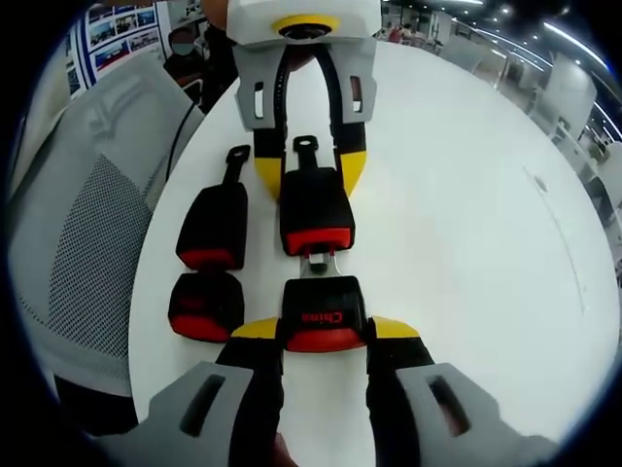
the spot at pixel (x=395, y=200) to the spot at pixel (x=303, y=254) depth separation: 1.4 inches.
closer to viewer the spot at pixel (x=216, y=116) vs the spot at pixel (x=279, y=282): The spot at pixel (x=279, y=282).
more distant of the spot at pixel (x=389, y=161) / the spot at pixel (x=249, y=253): The spot at pixel (x=389, y=161).
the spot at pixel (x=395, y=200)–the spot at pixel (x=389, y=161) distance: 2.1 inches.
